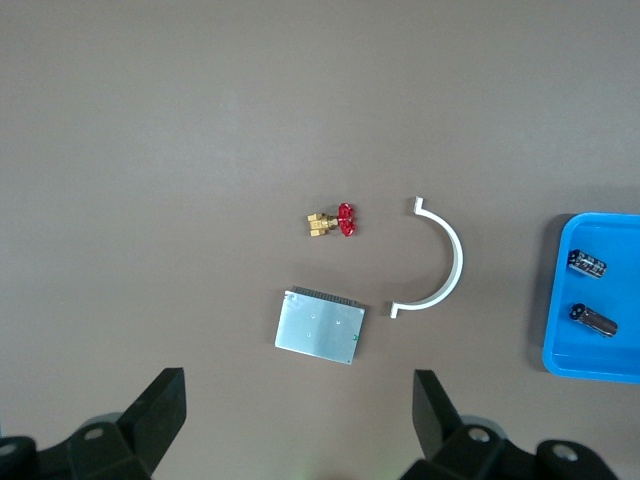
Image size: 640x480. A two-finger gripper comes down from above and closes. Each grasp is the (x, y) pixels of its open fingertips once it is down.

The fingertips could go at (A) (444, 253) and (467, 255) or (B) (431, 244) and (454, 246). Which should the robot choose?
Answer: A

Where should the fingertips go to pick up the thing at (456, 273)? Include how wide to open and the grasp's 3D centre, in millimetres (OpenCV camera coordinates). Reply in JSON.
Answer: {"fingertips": [[444, 265], [464, 269]], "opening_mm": 32, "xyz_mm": [211, 37, 622]}

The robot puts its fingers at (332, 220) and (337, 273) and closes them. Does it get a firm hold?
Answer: No

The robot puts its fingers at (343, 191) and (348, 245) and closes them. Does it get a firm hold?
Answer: Yes

